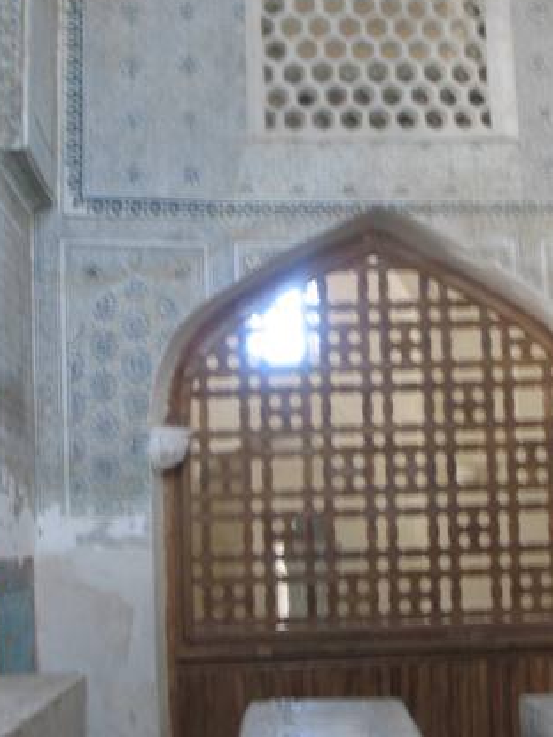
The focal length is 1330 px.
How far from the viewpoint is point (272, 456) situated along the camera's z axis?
5663 mm

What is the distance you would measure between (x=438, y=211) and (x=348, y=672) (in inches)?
77.3

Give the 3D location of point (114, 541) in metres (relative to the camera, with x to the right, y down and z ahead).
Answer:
(-0.64, 0.68, 5.27)

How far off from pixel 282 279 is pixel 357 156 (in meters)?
0.61

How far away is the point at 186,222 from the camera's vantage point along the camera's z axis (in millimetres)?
5469

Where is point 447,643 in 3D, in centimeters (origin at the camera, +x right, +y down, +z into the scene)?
(72, 116, 556)

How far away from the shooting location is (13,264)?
16.6 ft

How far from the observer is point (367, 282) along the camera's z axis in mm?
5769

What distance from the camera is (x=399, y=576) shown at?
18.5 feet

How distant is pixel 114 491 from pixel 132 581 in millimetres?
362

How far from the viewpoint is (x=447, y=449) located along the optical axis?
5.67 meters

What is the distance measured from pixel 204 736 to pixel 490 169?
2.65m

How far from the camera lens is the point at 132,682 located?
520 centimetres

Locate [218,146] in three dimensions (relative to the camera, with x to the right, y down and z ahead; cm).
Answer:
(-24, -93, 556)

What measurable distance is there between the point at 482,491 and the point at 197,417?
4.15 feet

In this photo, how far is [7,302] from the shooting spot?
16.3 feet

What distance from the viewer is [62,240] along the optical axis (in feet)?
17.8

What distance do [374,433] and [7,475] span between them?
1.61 m
